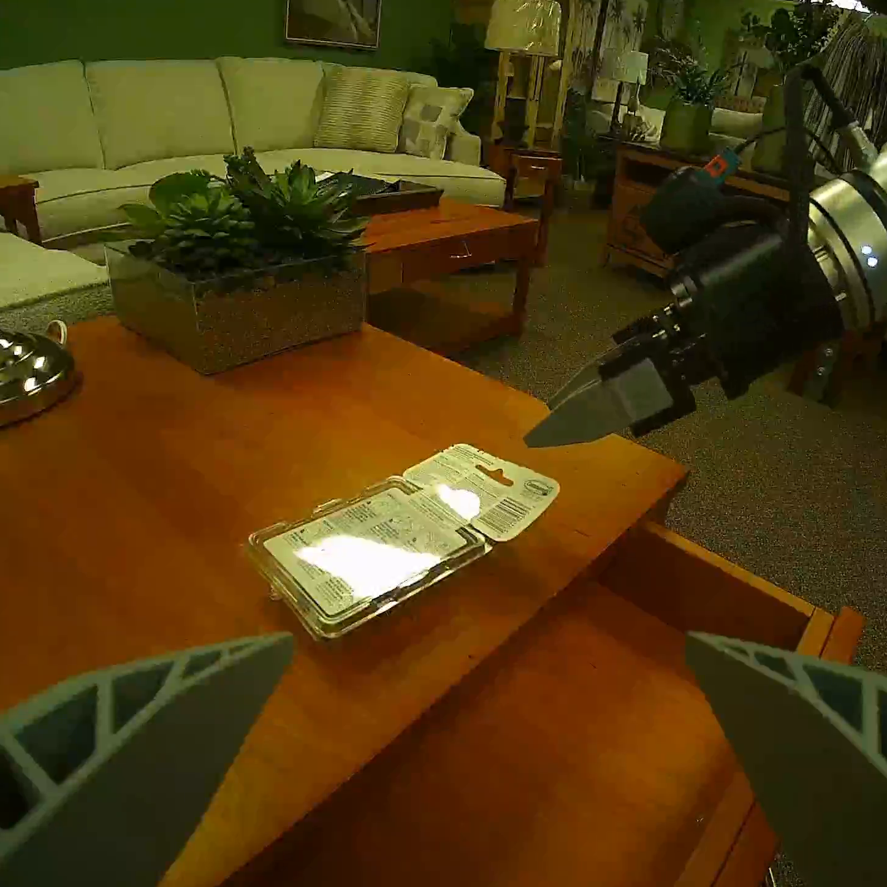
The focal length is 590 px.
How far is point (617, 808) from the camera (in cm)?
35.0
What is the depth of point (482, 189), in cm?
261.7
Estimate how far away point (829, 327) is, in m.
0.28
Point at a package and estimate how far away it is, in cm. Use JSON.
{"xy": [377, 548], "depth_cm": 32.6}
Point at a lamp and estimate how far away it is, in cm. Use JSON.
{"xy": [524, 24], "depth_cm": 263.4}
